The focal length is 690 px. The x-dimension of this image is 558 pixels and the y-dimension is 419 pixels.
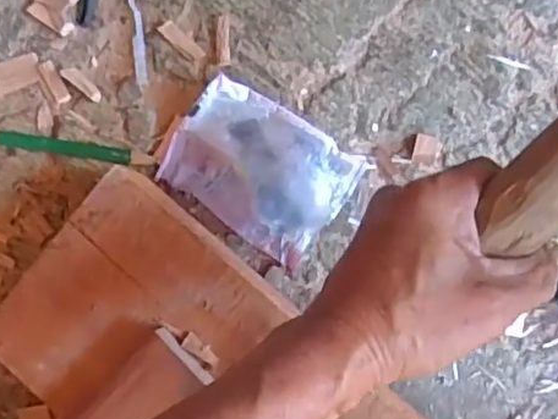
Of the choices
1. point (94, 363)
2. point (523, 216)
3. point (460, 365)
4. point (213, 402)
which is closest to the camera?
point (213, 402)

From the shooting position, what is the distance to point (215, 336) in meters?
0.440

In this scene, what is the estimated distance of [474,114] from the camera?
49.9 cm

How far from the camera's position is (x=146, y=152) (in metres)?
0.516

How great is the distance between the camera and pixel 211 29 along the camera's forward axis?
517mm

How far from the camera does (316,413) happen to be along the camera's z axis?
10.93 inches

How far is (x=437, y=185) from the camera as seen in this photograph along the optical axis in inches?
12.54

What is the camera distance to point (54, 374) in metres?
0.447

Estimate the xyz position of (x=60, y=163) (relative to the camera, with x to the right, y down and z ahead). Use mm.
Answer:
(-169, -36, 523)

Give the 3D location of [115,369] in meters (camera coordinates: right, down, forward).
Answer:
(-0.102, 0.100, 0.422)

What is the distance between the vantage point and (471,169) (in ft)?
1.081

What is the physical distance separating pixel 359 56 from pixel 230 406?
1.042ft

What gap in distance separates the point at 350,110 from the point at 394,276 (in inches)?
9.04

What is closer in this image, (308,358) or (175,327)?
(308,358)

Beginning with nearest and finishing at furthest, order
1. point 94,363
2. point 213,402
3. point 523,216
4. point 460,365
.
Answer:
point 213,402 → point 523,216 → point 94,363 → point 460,365

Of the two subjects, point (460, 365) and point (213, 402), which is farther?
point (460, 365)

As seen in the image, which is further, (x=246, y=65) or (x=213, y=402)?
(x=246, y=65)

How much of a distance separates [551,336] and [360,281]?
23.8 centimetres

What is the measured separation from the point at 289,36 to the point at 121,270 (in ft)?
0.700

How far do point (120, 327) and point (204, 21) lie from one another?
9.42 inches

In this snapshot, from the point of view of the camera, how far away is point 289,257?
1.645ft

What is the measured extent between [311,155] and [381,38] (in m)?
0.102

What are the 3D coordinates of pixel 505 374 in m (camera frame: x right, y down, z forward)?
(0.158, 0.115, 0.482)
